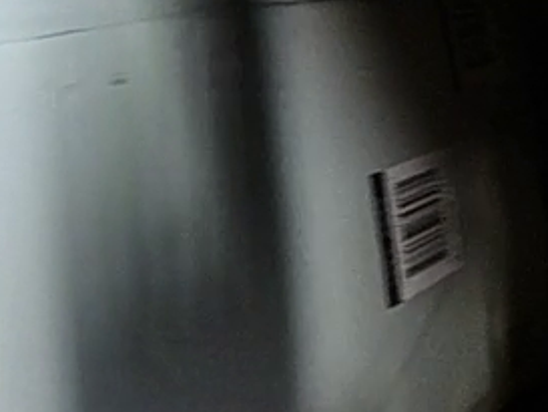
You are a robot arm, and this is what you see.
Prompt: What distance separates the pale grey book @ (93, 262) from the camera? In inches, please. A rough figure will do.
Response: 4 inches

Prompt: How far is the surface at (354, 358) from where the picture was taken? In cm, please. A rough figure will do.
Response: 15 centimetres

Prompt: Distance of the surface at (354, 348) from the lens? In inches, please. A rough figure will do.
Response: 6 inches

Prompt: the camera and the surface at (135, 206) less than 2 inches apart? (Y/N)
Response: N

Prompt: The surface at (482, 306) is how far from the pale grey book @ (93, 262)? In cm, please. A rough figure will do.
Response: 11 centimetres

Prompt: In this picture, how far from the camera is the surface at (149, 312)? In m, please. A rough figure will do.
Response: 0.12 metres

